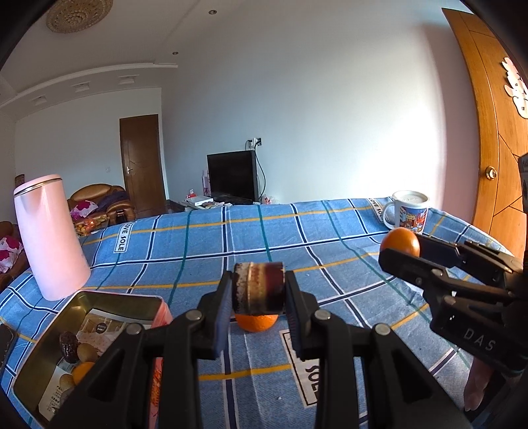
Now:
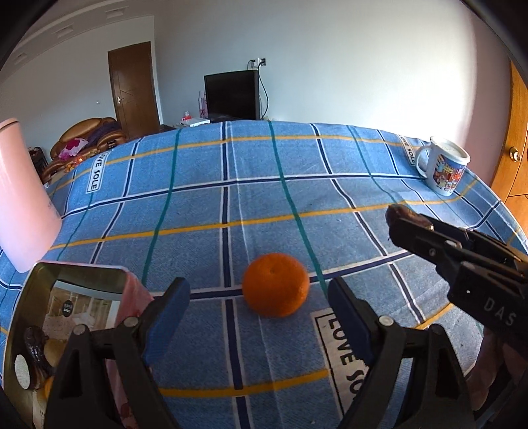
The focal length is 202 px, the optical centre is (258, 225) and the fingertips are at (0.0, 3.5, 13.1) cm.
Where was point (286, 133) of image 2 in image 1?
[271, 214]
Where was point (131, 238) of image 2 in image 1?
[155, 287]
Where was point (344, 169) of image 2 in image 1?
[317, 237]
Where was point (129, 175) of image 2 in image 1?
[151, 244]
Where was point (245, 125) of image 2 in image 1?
[239, 210]
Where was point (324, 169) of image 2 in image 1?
[300, 239]
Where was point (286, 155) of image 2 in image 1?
[270, 231]
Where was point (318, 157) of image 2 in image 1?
[296, 231]
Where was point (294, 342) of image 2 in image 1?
[267, 347]
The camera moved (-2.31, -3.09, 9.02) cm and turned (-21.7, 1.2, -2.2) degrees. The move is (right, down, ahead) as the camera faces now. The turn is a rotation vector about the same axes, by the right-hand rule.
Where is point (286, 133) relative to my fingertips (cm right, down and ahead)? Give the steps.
Match in image 1: (271, 214)
Lens distortion: too large to triangulate
Depth ≈ 30.1 cm
Right of the camera ≈ 4.7 cm
Down from the camera ≈ -15.0 cm
Offset = (right, down, depth) − fingertips = (4.7, -15.0, 30.1) − (0.0, 3.5, 13.1) = (4.7, -18.5, 17.0) cm
If I closed now, would that point be between the fingertips? no
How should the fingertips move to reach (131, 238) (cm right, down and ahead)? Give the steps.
Match in image 1: (155, 287)
Lens distortion: too large to triangulate
Depth ≈ 19.4 cm
Right of the camera ≈ -14.2 cm
Down from the camera ≈ 1.4 cm
Offset = (right, down, depth) − fingertips = (-14.2, 1.4, 19.4) − (0.0, 3.5, 13.1) = (-14.2, -2.1, 6.3) cm
If I closed now, would that point be between the fingertips? no
